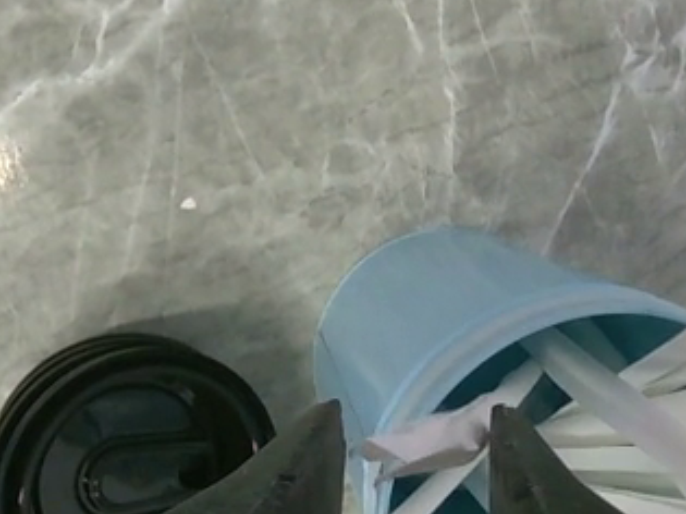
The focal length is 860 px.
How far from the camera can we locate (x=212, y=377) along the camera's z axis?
28.5 cm

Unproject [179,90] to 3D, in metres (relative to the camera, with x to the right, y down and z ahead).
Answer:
(-0.057, -0.059, 0.318)

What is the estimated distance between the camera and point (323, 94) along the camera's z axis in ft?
1.064

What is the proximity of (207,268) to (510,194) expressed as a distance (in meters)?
0.121

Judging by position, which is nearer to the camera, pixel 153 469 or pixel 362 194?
pixel 153 469

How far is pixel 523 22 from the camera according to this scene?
33.0 cm

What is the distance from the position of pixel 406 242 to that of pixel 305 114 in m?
0.060

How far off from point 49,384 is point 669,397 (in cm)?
18.8

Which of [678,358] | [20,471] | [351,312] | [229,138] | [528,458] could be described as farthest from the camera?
[229,138]

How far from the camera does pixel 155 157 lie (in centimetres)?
32.0

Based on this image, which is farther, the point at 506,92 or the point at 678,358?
the point at 506,92

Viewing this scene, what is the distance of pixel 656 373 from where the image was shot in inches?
7.36

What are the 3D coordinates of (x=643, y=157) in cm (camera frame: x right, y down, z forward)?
(12.3, -4.1, 34.3)

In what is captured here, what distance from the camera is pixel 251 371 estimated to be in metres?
0.335

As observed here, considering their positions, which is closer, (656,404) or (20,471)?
(656,404)

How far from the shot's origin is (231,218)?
326 mm

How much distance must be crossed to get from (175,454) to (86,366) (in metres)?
0.044

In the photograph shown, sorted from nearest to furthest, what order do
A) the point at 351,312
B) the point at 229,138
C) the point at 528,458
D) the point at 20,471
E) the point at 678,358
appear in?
the point at 528,458 < the point at 678,358 < the point at 20,471 < the point at 351,312 < the point at 229,138

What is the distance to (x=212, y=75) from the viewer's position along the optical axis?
319 mm

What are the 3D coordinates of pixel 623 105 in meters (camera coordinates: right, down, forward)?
(0.113, -0.061, 0.339)

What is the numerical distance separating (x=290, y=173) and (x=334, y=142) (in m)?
0.020

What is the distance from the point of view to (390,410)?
0.655 feet
